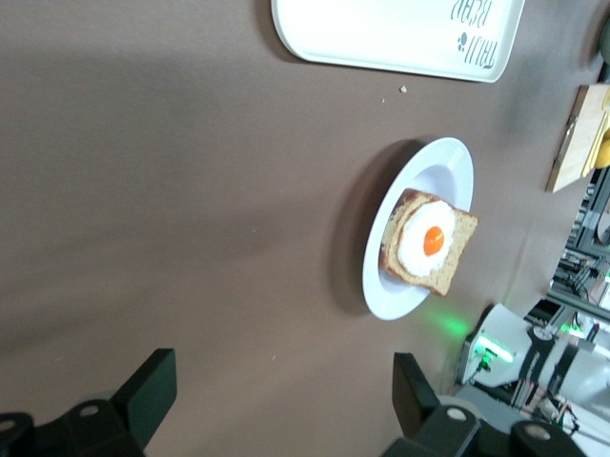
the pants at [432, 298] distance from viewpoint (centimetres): Pants not found
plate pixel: [455, 172]
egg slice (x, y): [430, 243]
